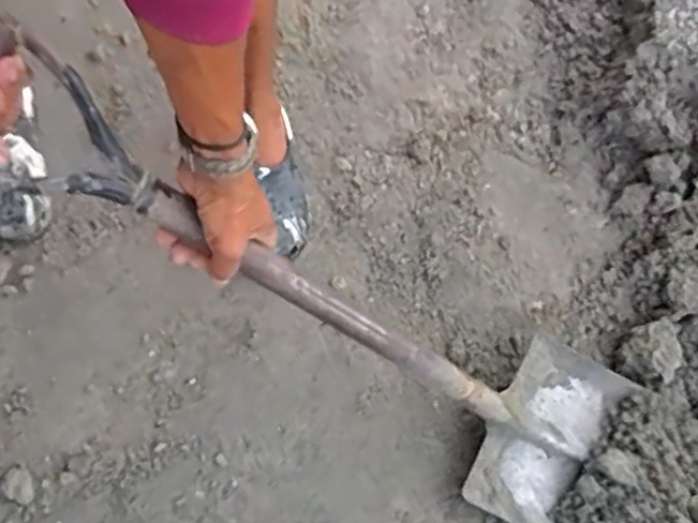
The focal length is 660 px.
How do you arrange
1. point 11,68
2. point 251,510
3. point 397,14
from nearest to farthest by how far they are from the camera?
1. point 11,68
2. point 251,510
3. point 397,14

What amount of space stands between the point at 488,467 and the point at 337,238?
36.2 cm

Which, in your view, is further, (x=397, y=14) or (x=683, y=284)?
(x=397, y=14)

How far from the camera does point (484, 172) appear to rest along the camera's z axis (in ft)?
3.336

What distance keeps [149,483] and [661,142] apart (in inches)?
33.18

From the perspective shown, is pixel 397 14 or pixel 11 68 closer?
pixel 11 68

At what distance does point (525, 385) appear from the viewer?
0.900 metres

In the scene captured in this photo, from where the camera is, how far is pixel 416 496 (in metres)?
0.892

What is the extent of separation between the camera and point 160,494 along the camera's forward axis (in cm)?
82.9

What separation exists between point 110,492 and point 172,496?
0.258 feet

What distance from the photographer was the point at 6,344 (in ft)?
2.695

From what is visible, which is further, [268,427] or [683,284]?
[683,284]

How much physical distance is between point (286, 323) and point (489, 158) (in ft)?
1.287

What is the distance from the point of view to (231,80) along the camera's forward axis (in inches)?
15.92

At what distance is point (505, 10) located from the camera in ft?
3.619

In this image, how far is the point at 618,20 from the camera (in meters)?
1.085

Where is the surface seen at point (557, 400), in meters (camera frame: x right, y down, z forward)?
(0.268, 0.183, 0.926)

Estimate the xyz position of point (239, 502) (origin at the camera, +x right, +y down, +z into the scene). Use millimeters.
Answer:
(-144, 313, 847)

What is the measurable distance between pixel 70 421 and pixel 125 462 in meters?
0.092

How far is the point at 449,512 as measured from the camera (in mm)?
898

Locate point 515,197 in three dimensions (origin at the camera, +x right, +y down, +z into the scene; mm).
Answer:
(234, -93, 1009)

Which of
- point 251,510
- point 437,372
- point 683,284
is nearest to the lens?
point 437,372

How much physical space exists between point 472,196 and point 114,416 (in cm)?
59.2
